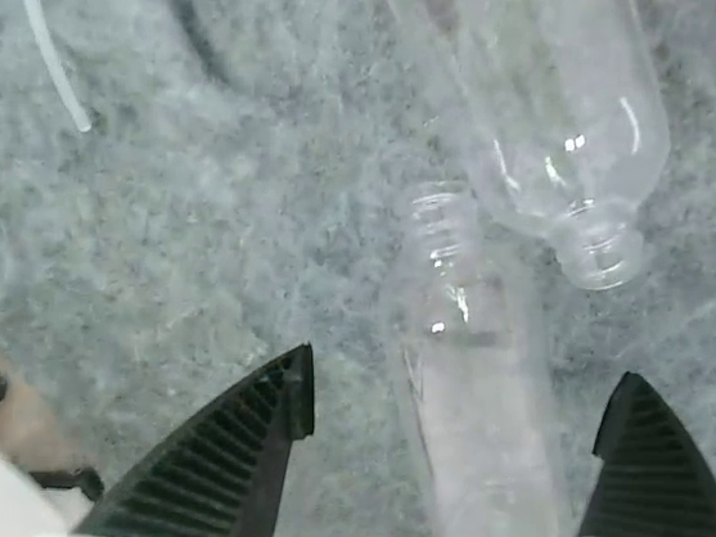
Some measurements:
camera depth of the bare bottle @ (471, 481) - 0.201 metres
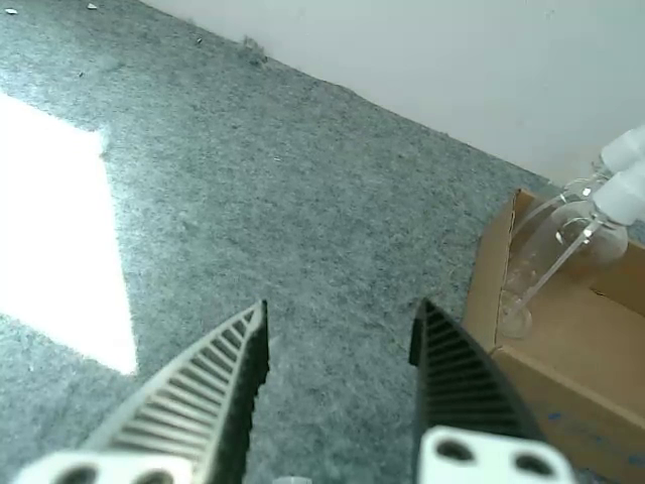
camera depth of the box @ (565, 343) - 0.360 metres
